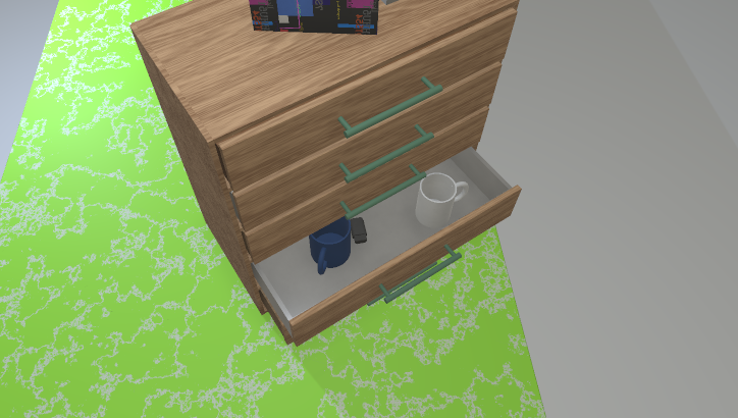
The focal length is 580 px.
**Question:** Is the plug @ (358, 230) nearer than 600mm to the camera or not?
(A) Yes
(B) No
**Answer:** (B) No

**Question:** Which of the surface at (522, 208) or the surface at (329, 289) is the shorter distance from the camera?
(A) the surface at (329, 289)
(B) the surface at (522, 208)
**Answer:** (A) the surface at (329, 289)

**Question:** Is the mug @ (331, 251) further away from the camera than the surface at (409, 192)?
(A) No
(B) Yes
**Answer:** (A) No

**Question:** Is the separation between the surface at (195, 180) and the camera under 600mm?
(A) Yes
(B) No
**Answer:** (B) No

